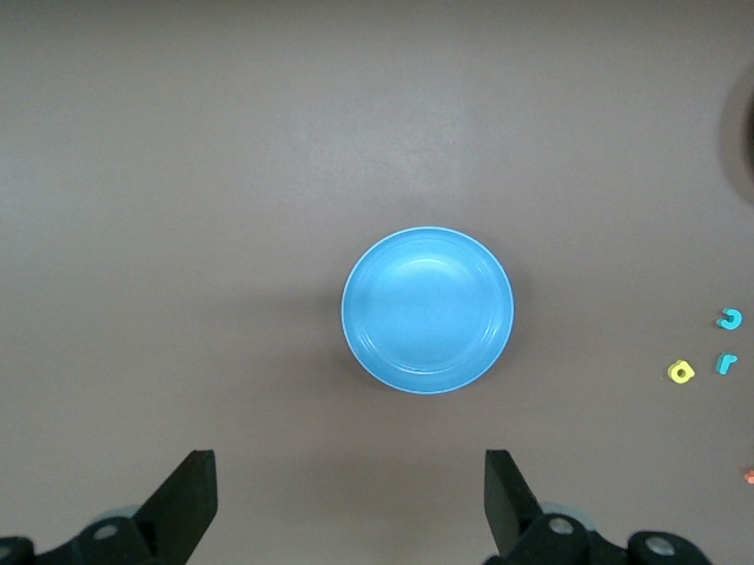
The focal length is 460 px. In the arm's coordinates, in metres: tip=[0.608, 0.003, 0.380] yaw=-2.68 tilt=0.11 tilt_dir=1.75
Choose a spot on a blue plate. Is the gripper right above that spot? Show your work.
Blue plate: pixel (428, 297)
Spot straight below the gripper: (381, 278)
Offset right in the image: about 0.055 m
Offset up in the image: about -0.023 m
Image right, in the arm's axes = (cos(yaw), sin(yaw)) = (cos(-2.68), sin(-2.68)) = (-0.895, -0.445)
Image up, in the arm's axes = (-sin(yaw), cos(yaw)) = (0.445, -0.895)
Move = offset right * image right + offset up * image up = 0.055 * (-0.895, -0.445) + (-0.023) * (0.445, -0.895) = (-0.059, -0.004) m
New position = tip + move = (0.608, 0.003) + (-0.059, -0.004) = (0.549, -0.001) m
Distance to move = sqrt((-0.059)^2 + (-0.004)^2) = 0.059 m
Lined up (within 0.02 m)? 0.059 >= 0.02, so no
